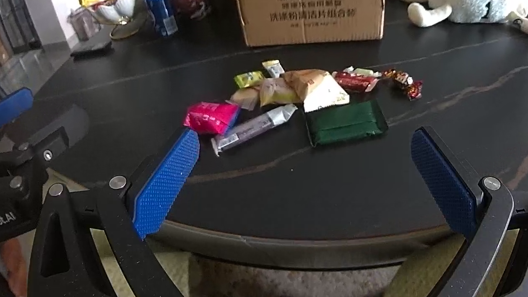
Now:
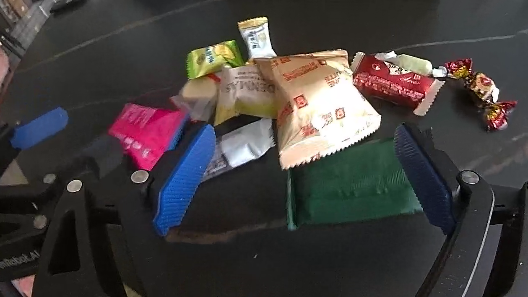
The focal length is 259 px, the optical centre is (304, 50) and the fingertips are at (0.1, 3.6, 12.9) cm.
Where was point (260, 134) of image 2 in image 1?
[288, 106]
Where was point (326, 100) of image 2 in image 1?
[322, 83]
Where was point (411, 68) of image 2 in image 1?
[362, 73]
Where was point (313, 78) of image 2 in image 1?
[315, 73]
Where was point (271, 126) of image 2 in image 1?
[293, 104]
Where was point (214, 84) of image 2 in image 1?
[254, 91]
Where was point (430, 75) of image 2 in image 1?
[372, 76]
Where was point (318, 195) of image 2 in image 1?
[323, 128]
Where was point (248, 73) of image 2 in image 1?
[278, 79]
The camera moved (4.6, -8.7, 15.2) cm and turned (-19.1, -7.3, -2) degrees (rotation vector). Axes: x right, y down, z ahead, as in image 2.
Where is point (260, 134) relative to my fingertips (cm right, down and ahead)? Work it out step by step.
In image 1: (288, 106)
Lens distortion: small
Without the rotation = (288, 106) rotated by (19.1, 7.3, 2) degrees = (321, 19)
Parallax in y = 19 - 134 = -115 px
Pixels from centre = 19 - 50 = -31 px
Depth = (focal length * move down - pixels from centre * move ahead) / parallax = (259 * (-8.7) - (-31) * 15.2) / (-115) = (-2253.3 - (-471.2)) / (-115) = -1782.1 / (-115) = 15.5 cm
Right of the camera ≈ -2.8 cm
Down from the camera ≈ 5.3 cm
From the fingertips = (right, down, depth) - fingertips = (-2.8, 5.3, 15.5) - (0.1, 3.6, 12.9) = (-2.9, 1.7, 2.6) cm
Would closing now pinch that exact spot? no
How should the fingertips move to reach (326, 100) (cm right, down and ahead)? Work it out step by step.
In image 1: (322, 83)
Lens distortion: small
Without the rotation = (322, 83) rotated by (19.1, 7.3, 2) degrees = (357, -3)
Parallax in y = -3 - 100 = -103 px
Pixels from centre = -3 - 50 = -53 px
Depth = (focal length * move down - pixels from centre * move ahead) / parallax = (259 * (-8.7) - (-53) * 15.2) / (-103) = (-2253.3 - (-805.6)) / (-103) = -1447.7 / (-103) = 14.1 cm
Right of the camera = (x - centre x) * depth / focal length = (326 - 304) * 14.1 / 259 = 1.2 cm
Down from the camera = (y - centre y) * depth / focal length = (100 - 50) * 14.1 / 259 = 2.7 cm
From the fingertips = (right, down, depth) - fingertips = (1.2, 2.7, 14.1) - (0.1, 3.6, 12.9) = (1.1, -0.9, 1.2) cm
Would closing now pinch that exact spot? maybe
